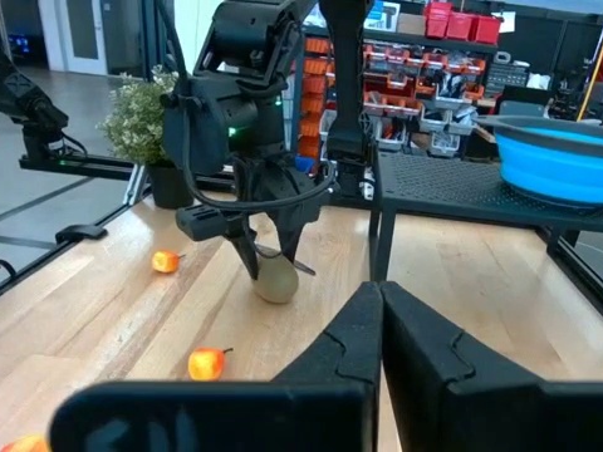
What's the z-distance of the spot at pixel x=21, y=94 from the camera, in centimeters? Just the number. 76.5
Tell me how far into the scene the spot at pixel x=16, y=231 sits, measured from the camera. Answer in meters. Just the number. 2.336
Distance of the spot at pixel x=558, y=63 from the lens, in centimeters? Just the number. 406.2
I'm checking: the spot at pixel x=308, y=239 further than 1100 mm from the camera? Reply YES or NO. NO
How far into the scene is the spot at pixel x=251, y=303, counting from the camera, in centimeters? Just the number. 47.3
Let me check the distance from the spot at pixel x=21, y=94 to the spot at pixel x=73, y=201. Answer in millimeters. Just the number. 2253
